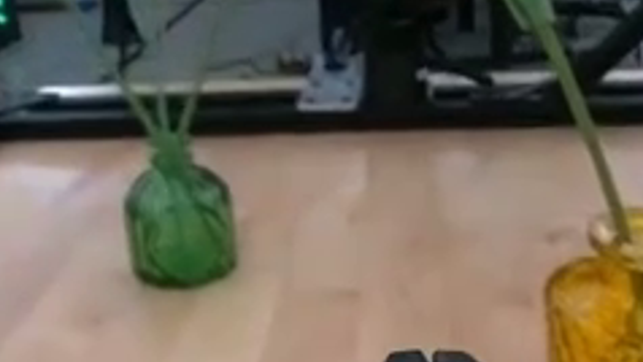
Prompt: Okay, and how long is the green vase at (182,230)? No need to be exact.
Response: About 9 cm

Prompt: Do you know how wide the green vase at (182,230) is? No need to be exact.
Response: About 6 cm

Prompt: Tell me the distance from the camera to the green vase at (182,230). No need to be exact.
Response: About 51 cm

